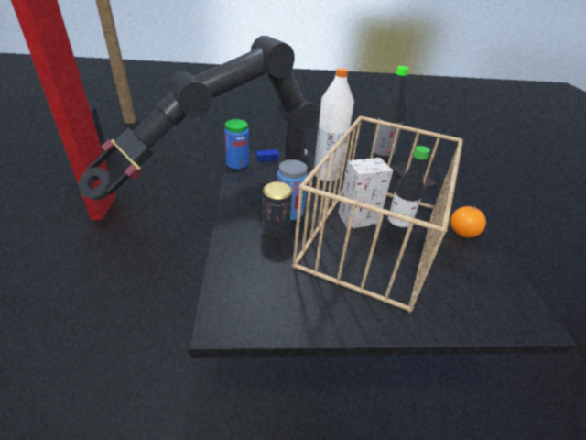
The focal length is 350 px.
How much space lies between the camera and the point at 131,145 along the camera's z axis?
0.769 m

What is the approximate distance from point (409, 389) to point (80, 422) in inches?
49.93

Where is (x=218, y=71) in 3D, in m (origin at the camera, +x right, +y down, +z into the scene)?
(-0.168, -0.334, 0.790)

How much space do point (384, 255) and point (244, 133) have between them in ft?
1.734

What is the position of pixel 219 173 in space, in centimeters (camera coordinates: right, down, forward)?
(-56.5, -35.4, 269.2)

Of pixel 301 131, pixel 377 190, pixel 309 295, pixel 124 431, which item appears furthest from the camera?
pixel 124 431

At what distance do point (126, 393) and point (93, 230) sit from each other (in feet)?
3.588

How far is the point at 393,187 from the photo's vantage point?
106.5 cm

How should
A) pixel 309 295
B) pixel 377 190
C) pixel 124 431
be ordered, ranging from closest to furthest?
pixel 309 295 < pixel 377 190 < pixel 124 431

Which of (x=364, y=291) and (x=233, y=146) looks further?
(x=233, y=146)

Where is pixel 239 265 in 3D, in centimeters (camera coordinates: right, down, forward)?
(-11.7, 9.9, 76.8)

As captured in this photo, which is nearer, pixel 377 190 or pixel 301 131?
pixel 377 190

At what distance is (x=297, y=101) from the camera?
0.926 metres

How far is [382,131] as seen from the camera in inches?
43.25

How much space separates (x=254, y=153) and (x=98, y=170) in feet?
1.692

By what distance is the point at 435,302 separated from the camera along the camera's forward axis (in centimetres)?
72.2

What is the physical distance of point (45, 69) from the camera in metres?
1.623

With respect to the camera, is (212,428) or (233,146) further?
(212,428)

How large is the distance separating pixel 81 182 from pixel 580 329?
87.54 inches

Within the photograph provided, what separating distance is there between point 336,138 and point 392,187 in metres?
0.234

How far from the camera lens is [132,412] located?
1313mm

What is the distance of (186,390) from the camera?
4.565 ft

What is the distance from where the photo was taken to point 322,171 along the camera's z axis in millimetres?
1058
